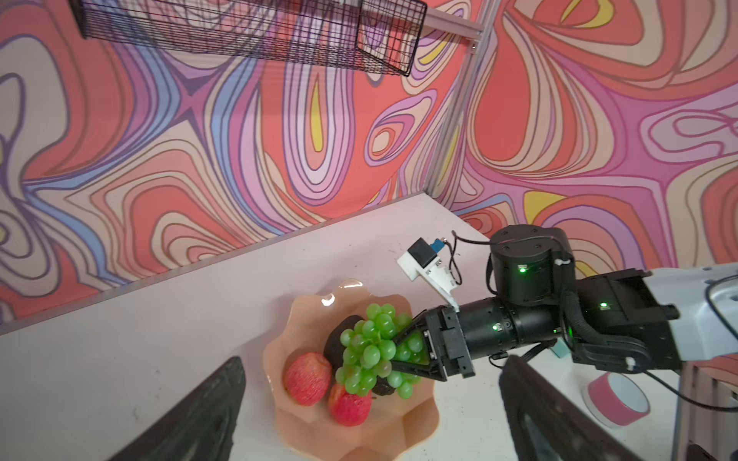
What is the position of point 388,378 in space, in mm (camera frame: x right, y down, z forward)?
(20, 168, 303)

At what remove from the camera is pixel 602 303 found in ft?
0.829

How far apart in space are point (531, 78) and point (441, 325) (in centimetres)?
65.2

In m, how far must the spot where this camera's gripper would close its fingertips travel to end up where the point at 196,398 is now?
0.054

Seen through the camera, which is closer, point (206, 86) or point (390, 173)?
point (206, 86)

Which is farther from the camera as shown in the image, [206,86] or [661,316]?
[206,86]

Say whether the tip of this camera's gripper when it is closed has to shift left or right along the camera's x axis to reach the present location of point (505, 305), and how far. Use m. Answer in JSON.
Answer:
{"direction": "right", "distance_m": 0.148}

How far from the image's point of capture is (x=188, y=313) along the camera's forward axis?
0.435m

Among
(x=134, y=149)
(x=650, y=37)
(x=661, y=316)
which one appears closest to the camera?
(x=661, y=316)

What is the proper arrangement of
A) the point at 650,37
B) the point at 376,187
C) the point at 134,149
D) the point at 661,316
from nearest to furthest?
the point at 661,316 < the point at 134,149 < the point at 650,37 < the point at 376,187

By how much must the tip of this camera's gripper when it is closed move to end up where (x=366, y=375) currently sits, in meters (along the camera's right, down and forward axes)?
(-0.005, 0.114, 0.211)

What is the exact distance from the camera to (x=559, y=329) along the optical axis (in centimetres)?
26.7

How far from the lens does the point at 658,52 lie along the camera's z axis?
0.471m

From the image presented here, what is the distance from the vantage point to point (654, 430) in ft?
1.388

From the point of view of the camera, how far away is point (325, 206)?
693mm

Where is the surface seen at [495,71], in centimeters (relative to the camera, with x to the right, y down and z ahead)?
(33.4, -38.9, 69.1)

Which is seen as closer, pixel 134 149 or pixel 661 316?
pixel 661 316

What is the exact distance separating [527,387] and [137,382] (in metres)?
0.483

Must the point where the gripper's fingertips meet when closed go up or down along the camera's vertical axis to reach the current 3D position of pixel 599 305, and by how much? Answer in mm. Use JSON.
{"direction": "down", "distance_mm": 22}

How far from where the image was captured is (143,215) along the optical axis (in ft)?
1.439

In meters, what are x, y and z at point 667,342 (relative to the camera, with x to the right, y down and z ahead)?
(0.251, 0.092, 0.217)

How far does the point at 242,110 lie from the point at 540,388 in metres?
0.531

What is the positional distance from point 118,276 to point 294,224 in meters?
0.335

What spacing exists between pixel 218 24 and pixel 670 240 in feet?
2.954

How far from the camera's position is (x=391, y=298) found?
454mm

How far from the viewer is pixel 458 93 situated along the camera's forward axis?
78.0cm

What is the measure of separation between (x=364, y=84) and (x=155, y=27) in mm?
373
